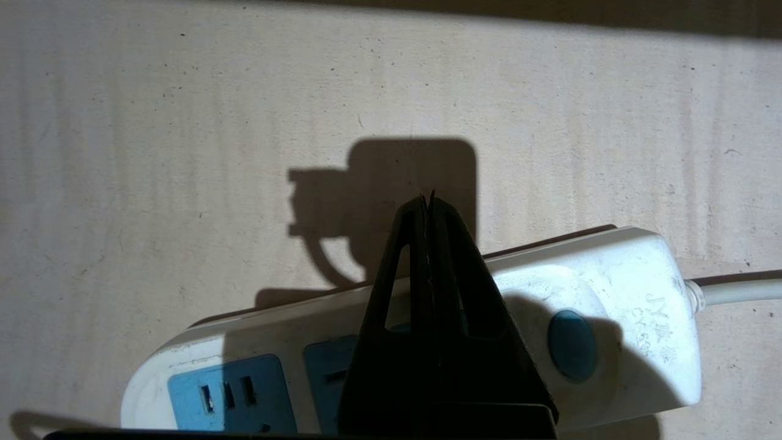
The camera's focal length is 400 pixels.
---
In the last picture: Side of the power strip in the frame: right.
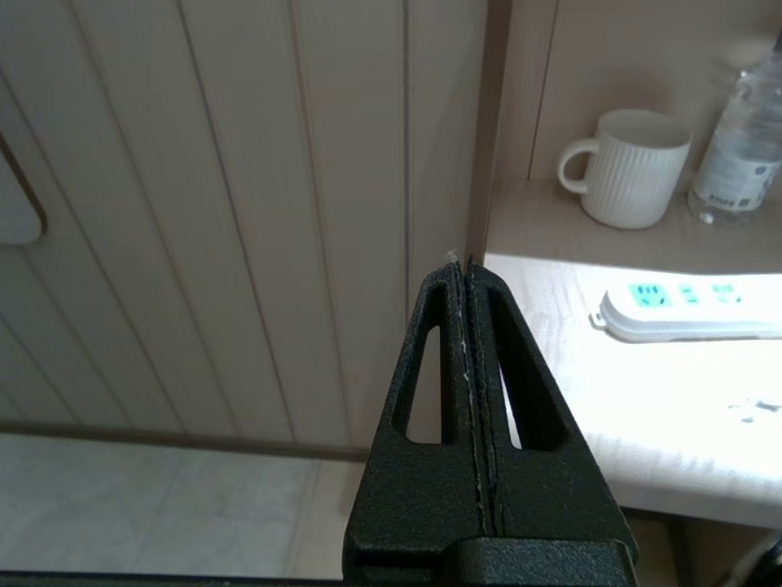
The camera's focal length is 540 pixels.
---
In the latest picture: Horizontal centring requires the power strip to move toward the left.
